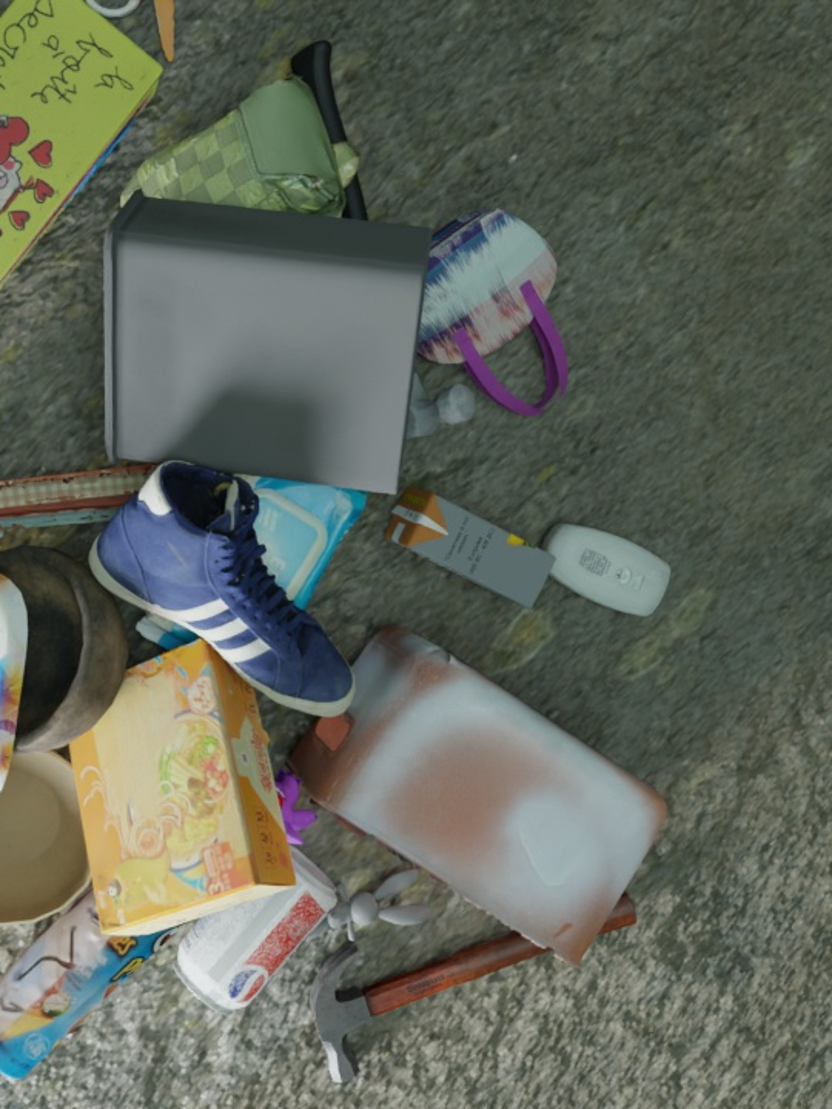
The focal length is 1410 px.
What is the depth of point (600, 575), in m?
1.200
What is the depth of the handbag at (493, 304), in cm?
116.4
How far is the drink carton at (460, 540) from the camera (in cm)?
117.4
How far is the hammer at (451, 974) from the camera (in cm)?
124.3
